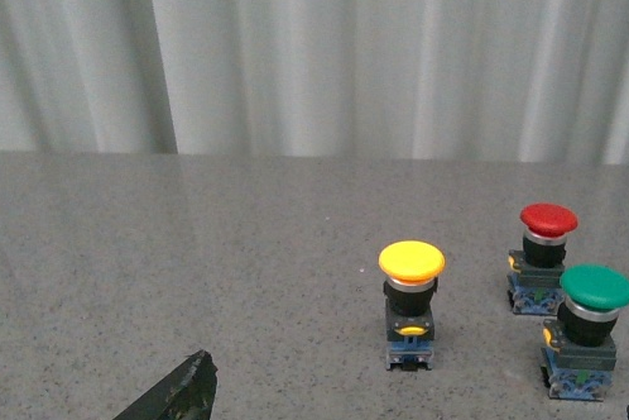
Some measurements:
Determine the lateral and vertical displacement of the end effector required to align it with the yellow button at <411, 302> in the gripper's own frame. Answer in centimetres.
The gripper should go 1.4cm to the right and 10.2cm down.
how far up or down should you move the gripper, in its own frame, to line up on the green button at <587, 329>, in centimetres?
The up/down offset of the green button at <587, 329> from the tool axis, in the gripper frame, is 10.0cm down.
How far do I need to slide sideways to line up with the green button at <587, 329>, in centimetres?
Roughly 10.7cm to the right.
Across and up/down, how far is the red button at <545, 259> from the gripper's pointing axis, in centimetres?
The sideways and vertical offset from the gripper's axis to the red button at <545, 259> is 11.2cm to the right and 11.0cm down.
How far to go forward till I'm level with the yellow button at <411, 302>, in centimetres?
Around 16.1cm forward.
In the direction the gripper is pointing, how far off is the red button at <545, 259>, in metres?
Estimated 0.223m.
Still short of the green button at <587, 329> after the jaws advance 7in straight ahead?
No
